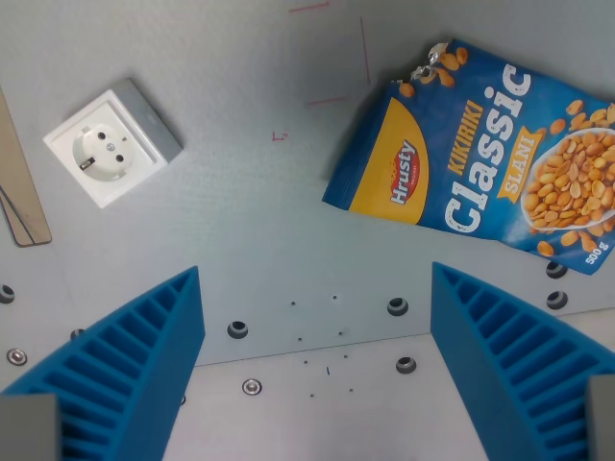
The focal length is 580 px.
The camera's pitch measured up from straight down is 22 degrees.
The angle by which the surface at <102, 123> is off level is 22 degrees.
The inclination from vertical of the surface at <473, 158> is 86 degrees.
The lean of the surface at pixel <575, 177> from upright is 65 degrees.
